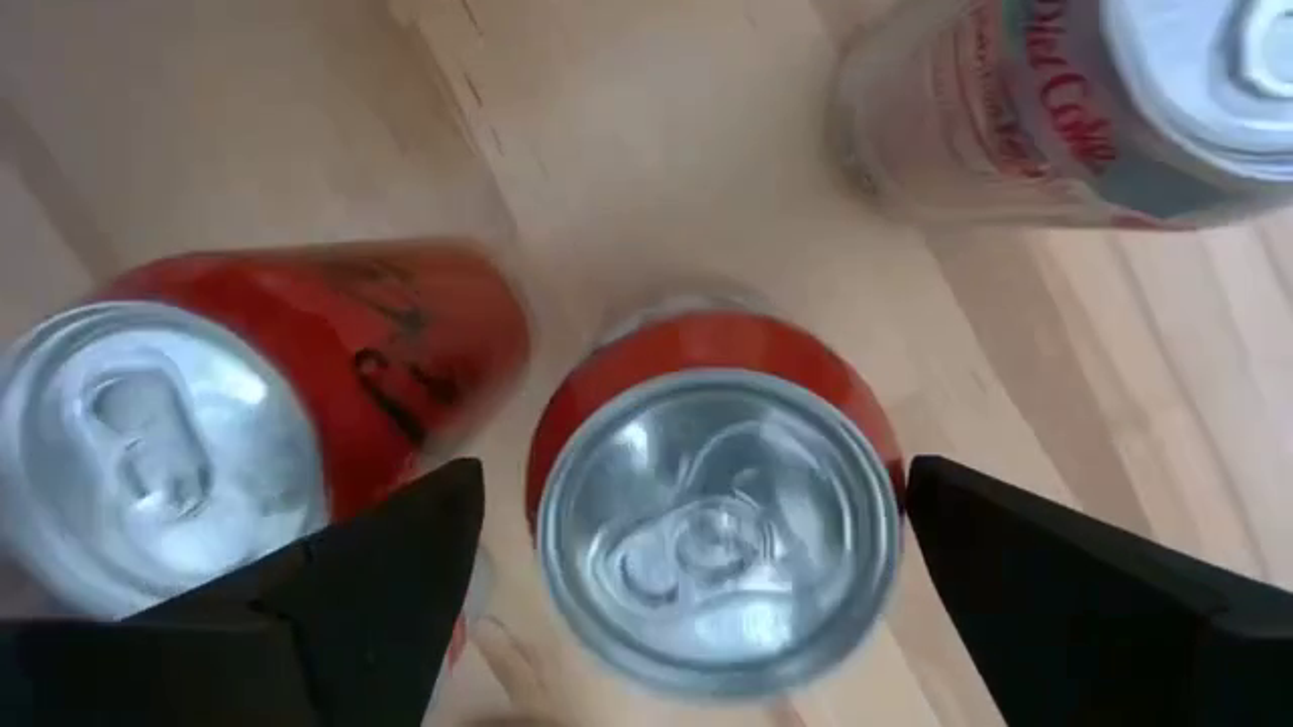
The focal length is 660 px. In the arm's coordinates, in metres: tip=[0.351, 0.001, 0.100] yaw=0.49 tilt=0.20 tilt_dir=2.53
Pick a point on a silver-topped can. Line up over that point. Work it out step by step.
Silver-topped can: at (716, 477)
Where the gripper would land: (702, 478)
Error right in the image ≈ 0.002 m
Error up in the image ≈ 0.004 m
Image right, in the arm's axes = (cos(yaw), sin(yaw)) = (cos(0.49), sin(0.49)) = (0.882, 0.471)
Image up, in the arm's axes = (-sin(yaw), cos(yaw)) = (-0.471, 0.882)
Move = error right × image right + error up × image up = 0.002 × (0.882, 0.471) + 0.004 × (-0.471, 0.882) = (0.000, 0.004) m
Target = tip + move = (0.351, 0.001) + (0.000, 0.004) = (0.351, 0.005) m
Length of the move = √(0.000² + 0.004²) = 0.004 m
Lined up already (within 0.02 m)? 0.004 < 0.02, so yes
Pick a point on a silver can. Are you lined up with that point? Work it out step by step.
Silver can: at (1043, 112)
Where the gripper would land: (702, 478)
Error right in the image ≈ 0.049 m
Error up in the image ≈ 0.059 m
Image right, in the arm's axes = (cos(yaw), sin(yaw)) = (cos(0.49), sin(0.49)) = (0.882, 0.471)
Image up, in the arm's axes = (-sin(yaw), cos(yaw)) = (-0.471, 0.882)
Move = error right × image right + error up × image up = 0.049 × (0.882, 0.471) + 0.059 × (-0.471, 0.882) = (0.015, 0.075) m
Target = tip + move = (0.351, 0.001) + (0.015, 0.075) = (0.366, 0.076) m
Length of the move = √(0.015² + 0.075²) = 0.076 m
Lined up (within 0.02 m)? 0.076 ≥ 0.02, so no
